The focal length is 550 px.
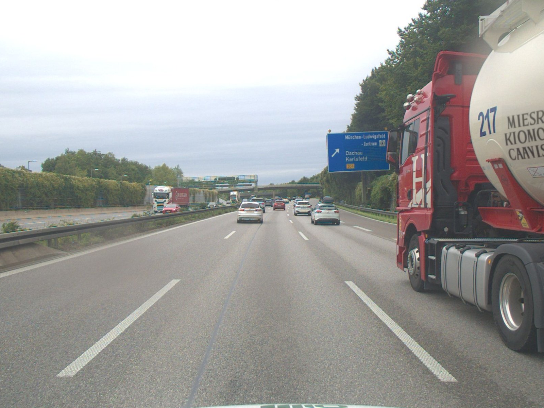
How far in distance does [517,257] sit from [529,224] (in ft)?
2.02

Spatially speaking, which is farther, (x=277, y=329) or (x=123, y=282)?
(x=123, y=282)

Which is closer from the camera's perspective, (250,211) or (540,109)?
(540,109)

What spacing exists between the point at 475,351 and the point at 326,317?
2115 millimetres

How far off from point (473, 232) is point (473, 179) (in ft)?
2.41

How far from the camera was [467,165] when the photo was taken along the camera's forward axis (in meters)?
8.12

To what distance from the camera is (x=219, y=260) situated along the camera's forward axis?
1460 cm

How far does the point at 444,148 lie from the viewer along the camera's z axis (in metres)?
8.40

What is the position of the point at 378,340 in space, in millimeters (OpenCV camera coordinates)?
(1181, 1447, 6103)

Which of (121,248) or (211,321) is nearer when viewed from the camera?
(211,321)

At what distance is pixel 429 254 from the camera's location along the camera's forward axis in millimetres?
9095

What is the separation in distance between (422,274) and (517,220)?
9.40ft

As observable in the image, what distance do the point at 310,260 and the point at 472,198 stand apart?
275 inches

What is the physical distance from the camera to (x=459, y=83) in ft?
26.5

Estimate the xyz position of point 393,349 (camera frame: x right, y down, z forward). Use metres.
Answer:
(1.31, 1.49, 5.90)

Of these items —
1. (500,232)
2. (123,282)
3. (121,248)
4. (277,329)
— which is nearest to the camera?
(277,329)

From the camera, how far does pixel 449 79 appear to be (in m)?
8.46

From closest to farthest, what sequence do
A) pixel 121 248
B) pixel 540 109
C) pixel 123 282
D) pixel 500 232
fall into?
pixel 540 109, pixel 500 232, pixel 123 282, pixel 121 248

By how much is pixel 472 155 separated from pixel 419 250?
2100mm

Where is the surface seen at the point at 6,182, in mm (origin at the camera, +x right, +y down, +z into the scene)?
(-26758, -2115, 55484)

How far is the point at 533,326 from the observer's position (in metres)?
5.65

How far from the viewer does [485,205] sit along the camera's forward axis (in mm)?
8236

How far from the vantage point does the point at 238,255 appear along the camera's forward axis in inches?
620
